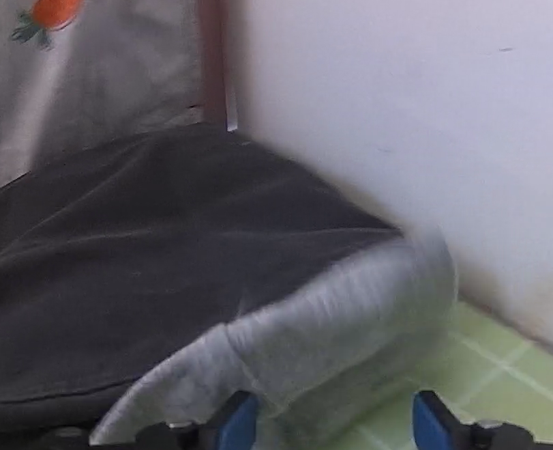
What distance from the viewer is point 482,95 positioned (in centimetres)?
21.5

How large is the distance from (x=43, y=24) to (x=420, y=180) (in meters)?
0.262

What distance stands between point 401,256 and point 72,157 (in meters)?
0.235

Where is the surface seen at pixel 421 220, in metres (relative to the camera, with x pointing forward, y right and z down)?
(0.285, 0.082, -0.003)

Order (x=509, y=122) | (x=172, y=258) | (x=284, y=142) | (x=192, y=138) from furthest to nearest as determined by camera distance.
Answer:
(x=284, y=142)
(x=192, y=138)
(x=172, y=258)
(x=509, y=122)

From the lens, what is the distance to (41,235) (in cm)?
24.2

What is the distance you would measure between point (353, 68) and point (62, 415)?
235 millimetres

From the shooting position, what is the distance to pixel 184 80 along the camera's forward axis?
0.392 meters

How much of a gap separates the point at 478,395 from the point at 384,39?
18.7 centimetres

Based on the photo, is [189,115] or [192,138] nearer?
[192,138]

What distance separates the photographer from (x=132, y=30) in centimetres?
34.0

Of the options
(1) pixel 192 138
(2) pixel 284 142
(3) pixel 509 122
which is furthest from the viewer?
(2) pixel 284 142

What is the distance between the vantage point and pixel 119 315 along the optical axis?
0.667 feet

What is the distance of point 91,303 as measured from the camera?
0.674 feet

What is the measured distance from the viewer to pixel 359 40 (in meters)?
0.273

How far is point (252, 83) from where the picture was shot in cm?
39.3

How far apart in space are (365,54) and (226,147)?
10.6cm

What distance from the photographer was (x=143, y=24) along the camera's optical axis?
0.344 m

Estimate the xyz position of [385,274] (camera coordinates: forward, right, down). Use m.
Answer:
(0.197, 0.043, 0.019)

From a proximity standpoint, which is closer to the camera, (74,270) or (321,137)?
(74,270)

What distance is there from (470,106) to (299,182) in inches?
4.08

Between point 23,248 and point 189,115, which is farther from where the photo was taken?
point 189,115

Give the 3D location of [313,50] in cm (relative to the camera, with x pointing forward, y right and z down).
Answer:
(31.4, 2.1, -11.2)
